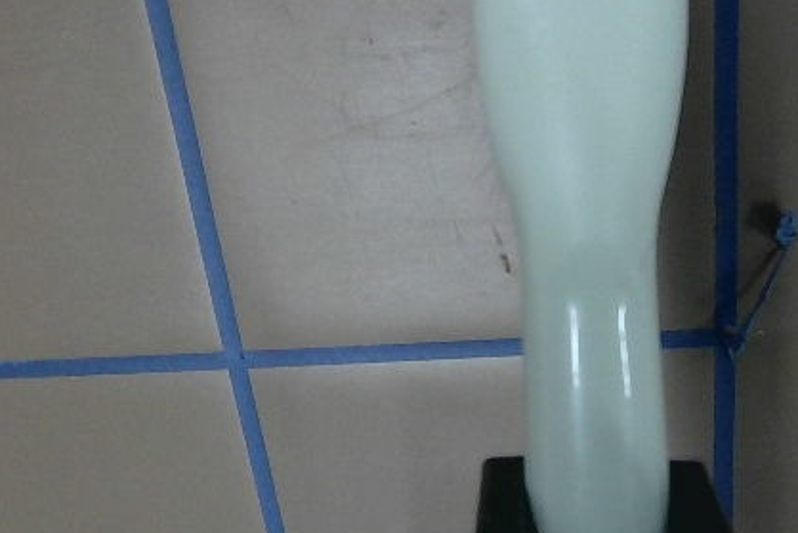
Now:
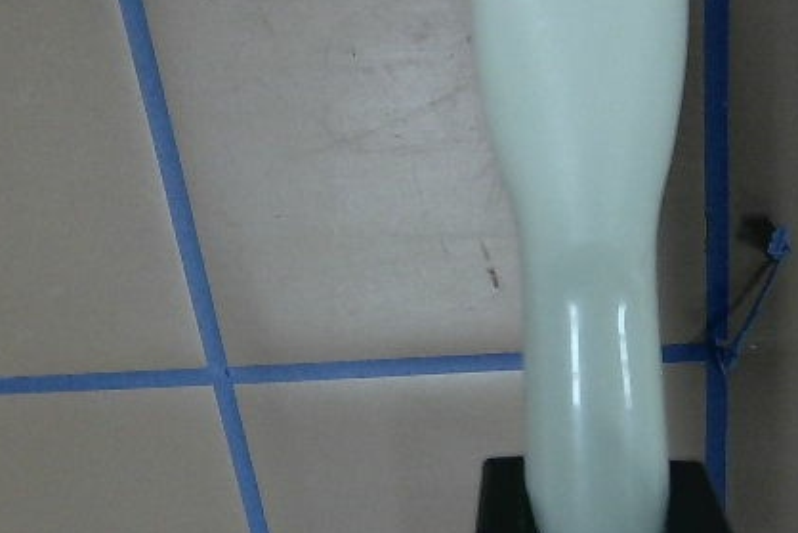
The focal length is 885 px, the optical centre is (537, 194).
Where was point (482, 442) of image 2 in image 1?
[493, 427]
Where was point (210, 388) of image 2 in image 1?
[226, 373]
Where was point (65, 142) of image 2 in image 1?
[87, 127]
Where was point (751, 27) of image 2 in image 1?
[760, 16]
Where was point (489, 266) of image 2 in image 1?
[502, 251]
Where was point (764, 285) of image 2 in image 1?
[772, 271]
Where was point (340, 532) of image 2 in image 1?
[351, 517]
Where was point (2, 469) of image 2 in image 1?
[18, 453]
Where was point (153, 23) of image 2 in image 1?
[175, 10]
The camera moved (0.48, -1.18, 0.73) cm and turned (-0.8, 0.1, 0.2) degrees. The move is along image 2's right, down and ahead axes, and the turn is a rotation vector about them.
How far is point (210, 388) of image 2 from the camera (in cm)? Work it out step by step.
Match in image 1: (226, 373)
Lens distortion: small
Without the rotation = (226, 373) rotated by (0.8, -0.1, -0.2) degrees = (226, 361)
Shift in y = 361 - 388 = -27 px
Pixels from centre = 361 - 194 = 167 px
Depth = (focal length * move down - pixels from centre * move ahead) / shift = (885 * (-1.18) - 167 * 0.73) / (-27) = (-1044.3 - 121.91) / (-27) = -1166.21 / (-27) = 43.2 cm
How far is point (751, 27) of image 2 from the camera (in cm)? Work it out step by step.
Match in image 1: (760, 16)
Lens distortion: small
Without the rotation = (760, 16) rotated by (0.8, -0.1, -0.2) degrees = (758, 2)
Shift in y = 2 - 27 = -25 px
Pixels from centre = 2 - 194 = -192 px
Depth = (focal length * move down - pixels from centre * move ahead) / shift = (885 * (-1.18) - (-192) * 0.73) / (-25) = (-1044.3 - (-140.16)) / (-25) = -904.14 / (-25) = 36.2 cm
